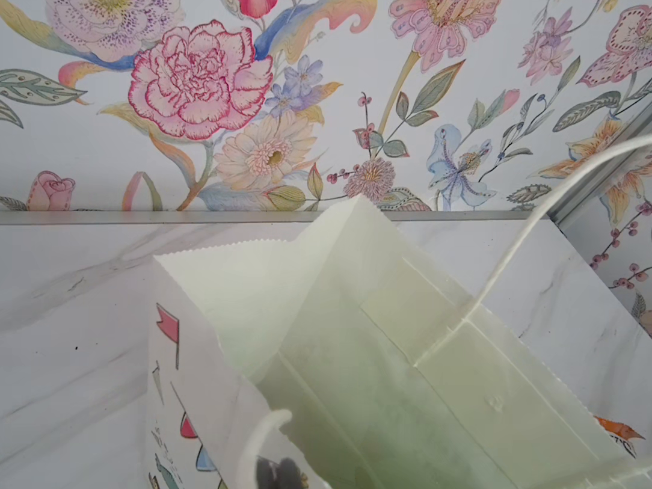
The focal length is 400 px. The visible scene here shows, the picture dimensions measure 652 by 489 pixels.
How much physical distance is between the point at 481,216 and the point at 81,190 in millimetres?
668

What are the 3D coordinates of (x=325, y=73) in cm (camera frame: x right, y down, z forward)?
(-0.4, -18.9, 48.8)

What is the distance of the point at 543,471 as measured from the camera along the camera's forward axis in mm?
194

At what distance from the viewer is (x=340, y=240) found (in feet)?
0.765

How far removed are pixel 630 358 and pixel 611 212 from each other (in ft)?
0.955

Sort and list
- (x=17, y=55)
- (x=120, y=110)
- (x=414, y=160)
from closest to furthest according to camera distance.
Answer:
(x=17, y=55) → (x=120, y=110) → (x=414, y=160)

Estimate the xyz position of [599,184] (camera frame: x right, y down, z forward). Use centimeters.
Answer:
(51.0, -10.3, 84.3)

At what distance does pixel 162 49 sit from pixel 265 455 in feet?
1.289

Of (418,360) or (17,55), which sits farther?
(17,55)

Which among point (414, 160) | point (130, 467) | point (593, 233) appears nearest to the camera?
point (130, 467)

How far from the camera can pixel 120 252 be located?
43.9cm

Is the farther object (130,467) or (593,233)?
(593,233)

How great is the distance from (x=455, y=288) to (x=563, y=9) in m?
0.518

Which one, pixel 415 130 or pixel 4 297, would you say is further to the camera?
pixel 415 130

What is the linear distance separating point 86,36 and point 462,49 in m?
0.439

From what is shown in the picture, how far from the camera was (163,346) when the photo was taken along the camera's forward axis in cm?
18.0

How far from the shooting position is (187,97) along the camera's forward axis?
1.424 ft

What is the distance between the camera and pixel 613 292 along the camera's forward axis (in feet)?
2.729

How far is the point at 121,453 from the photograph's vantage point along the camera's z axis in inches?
12.63

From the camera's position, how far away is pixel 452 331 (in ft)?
0.689

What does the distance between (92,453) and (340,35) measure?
1.511 ft

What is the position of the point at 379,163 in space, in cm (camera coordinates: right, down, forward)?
(7.5, -11.4, 63.3)

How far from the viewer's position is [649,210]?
784 mm
